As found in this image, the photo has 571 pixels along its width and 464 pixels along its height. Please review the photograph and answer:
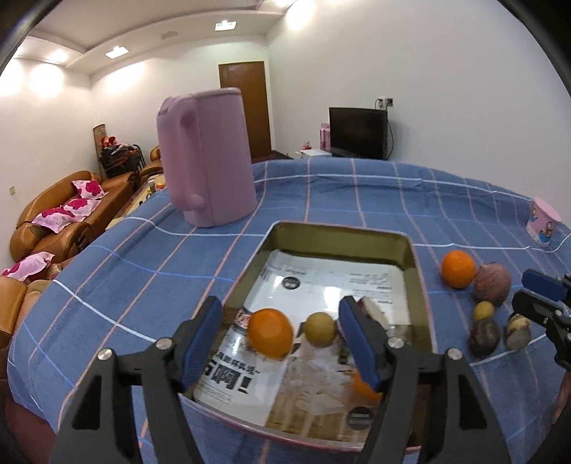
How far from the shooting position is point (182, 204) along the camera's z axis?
0.884ft

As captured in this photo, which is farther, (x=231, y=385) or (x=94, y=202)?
(x=94, y=202)

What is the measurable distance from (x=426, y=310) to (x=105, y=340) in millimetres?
287

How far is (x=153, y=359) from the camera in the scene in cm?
6.1

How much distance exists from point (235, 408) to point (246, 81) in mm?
4584

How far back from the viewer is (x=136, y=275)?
240mm

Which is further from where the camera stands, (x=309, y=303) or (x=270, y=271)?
(x=270, y=271)

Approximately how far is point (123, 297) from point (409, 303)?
30.8cm

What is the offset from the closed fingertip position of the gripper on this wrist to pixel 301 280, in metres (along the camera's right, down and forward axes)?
(0.023, 0.003, 0.096)

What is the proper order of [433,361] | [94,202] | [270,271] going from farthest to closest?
[94,202] → [270,271] → [433,361]

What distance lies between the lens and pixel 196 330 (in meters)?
0.08

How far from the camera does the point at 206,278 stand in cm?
23.9

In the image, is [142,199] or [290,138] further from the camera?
[290,138]

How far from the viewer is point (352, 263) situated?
0.24 m

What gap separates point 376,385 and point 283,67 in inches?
155.96

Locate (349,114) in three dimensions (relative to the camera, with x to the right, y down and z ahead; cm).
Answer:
(61.5, -114.0, 160.6)

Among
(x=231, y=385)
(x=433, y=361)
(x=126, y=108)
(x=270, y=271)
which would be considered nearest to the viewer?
(x=433, y=361)

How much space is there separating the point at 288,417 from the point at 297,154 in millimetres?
2473

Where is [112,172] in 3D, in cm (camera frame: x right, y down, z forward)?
(-288.1, -123.0, 281.8)

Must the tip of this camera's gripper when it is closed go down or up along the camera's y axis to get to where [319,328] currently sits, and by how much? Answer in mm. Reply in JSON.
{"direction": "down", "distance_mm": 28}

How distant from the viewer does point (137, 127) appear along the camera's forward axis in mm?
2985

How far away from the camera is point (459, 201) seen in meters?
0.33

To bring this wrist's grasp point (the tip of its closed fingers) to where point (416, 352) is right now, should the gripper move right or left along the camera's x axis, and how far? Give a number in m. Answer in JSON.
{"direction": "right", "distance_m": 0.053}

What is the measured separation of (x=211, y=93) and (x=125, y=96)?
4397mm

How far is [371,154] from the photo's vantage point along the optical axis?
1557 millimetres

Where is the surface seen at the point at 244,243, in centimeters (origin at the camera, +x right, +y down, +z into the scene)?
(-4.7, -0.1, 29.4)

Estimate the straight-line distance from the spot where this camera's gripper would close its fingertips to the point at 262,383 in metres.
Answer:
0.07
